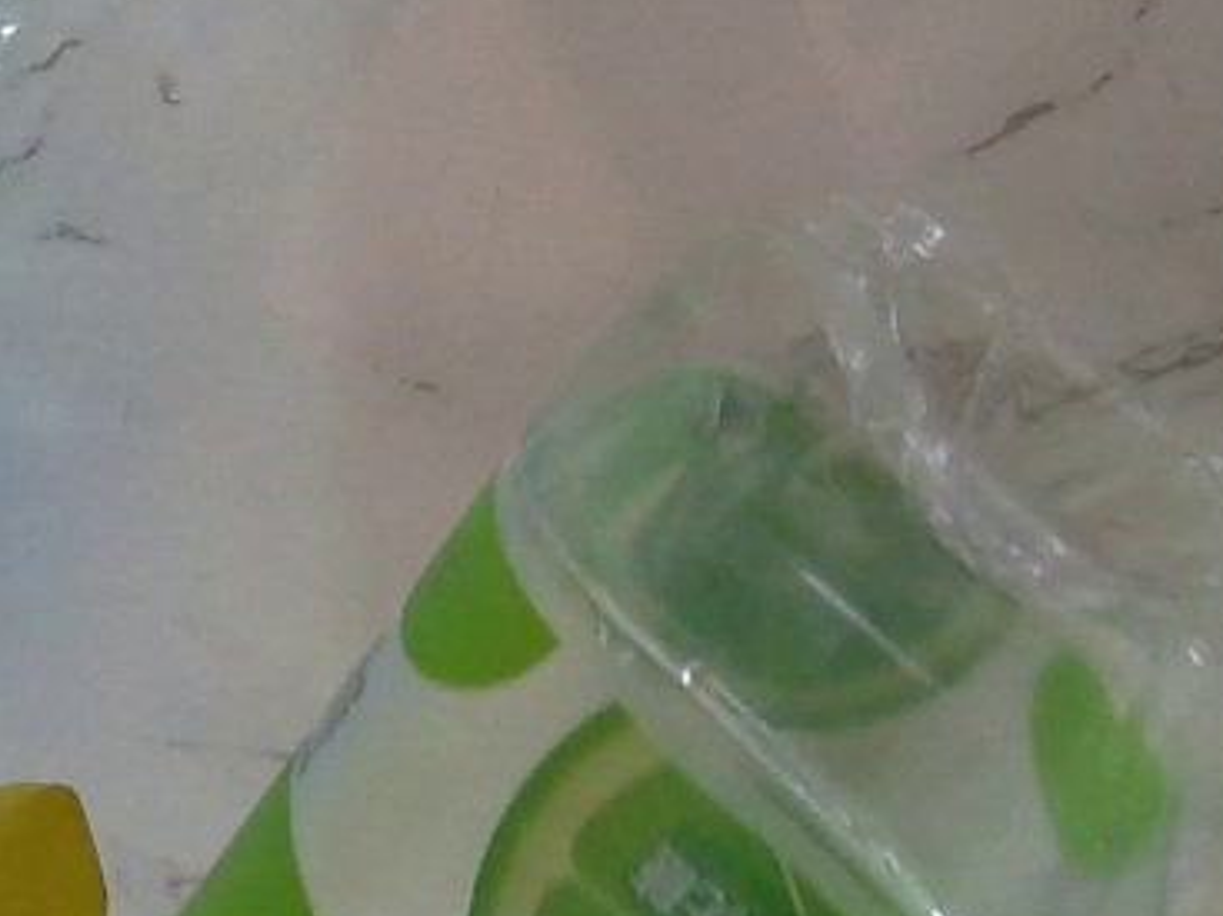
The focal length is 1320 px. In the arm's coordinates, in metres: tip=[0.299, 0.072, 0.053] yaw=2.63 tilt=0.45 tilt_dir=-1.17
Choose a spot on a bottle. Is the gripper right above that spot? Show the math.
Bottle: at (854, 731)
Spot straight below the gripper: (747, 863)
Gap right in the image ~ 0.010 m
Gap up in the image ~ 0.016 m
Image right, in the arm's axes = (cos(yaw), sin(yaw)) = (cos(2.63), sin(2.63)) = (-0.872, 0.490)
Image up, in the arm's axes = (-sin(yaw), cos(yaw)) = (-0.490, -0.872)
Move = gap right * image right + gap up * image up = 0.010 * (-0.872, 0.490) + 0.016 * (-0.490, -0.872) = (-0.017, -0.009) m
Target = tip + move = (0.299, 0.072) + (-0.017, -0.009) = (0.282, 0.063) m
Distance to move = sqrt((-0.017)**2 + (-0.009)**2) = 0.019 m
Lined up (within 0.02 m)? 0.019 < 0.02, so yes
